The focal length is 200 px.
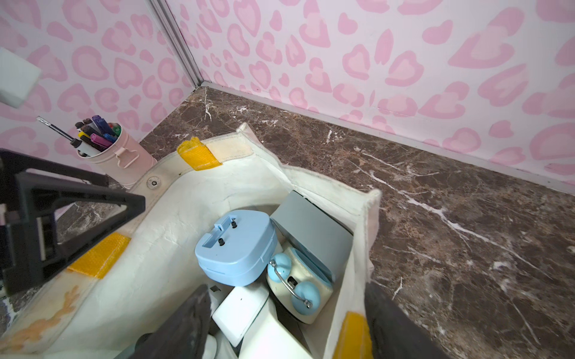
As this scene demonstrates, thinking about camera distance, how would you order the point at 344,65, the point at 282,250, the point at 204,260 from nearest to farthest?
the point at 204,260 < the point at 282,250 < the point at 344,65

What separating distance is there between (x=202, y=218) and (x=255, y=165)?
0.388 ft

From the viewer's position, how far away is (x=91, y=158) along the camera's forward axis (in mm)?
390

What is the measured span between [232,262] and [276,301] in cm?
7.8

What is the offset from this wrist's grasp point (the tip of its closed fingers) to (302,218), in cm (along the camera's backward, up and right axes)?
(-13.5, 1.0, 1.9)

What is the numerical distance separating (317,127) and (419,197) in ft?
0.851

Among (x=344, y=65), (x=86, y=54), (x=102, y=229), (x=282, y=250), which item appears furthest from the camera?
(x=86, y=54)

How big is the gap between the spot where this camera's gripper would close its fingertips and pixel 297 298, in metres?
0.156

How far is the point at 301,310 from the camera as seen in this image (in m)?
0.228

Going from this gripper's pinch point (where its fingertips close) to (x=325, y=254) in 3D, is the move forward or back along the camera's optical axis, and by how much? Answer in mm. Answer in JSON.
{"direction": "forward", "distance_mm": 114}

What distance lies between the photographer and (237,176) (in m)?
0.254

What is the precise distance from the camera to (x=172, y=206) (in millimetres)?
254

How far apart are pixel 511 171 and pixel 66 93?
967 millimetres

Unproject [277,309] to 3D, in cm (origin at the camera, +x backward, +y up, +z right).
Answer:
(-24.5, -14.7, -0.9)

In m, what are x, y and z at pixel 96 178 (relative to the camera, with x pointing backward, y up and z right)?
(-0.230, 0.002, -0.216)

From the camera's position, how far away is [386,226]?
35.5 cm

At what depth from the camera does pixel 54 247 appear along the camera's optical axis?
0.141m

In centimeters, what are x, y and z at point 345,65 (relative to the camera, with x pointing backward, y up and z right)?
(-42.2, 22.6, 12.6)

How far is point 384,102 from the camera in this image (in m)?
0.434

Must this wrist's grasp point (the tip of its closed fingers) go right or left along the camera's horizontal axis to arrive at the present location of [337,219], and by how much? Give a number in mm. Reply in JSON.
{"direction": "right", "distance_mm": 54}

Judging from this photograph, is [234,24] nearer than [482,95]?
No

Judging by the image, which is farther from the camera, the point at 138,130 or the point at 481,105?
the point at 138,130

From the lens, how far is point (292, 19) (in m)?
0.411

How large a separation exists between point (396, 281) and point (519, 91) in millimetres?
334

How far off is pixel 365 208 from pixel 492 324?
31.6 centimetres

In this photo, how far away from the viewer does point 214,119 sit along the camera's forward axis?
578mm

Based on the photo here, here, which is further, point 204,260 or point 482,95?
point 482,95
